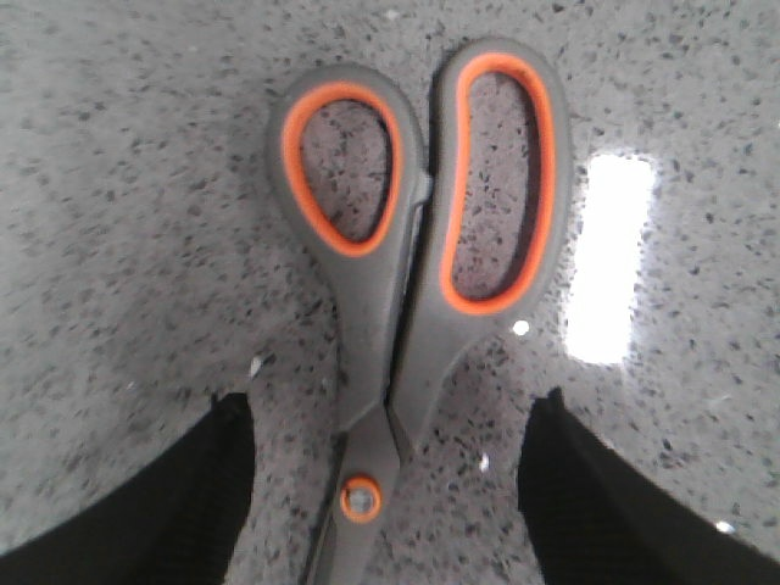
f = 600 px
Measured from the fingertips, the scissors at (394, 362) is 4.0 centimeters away.
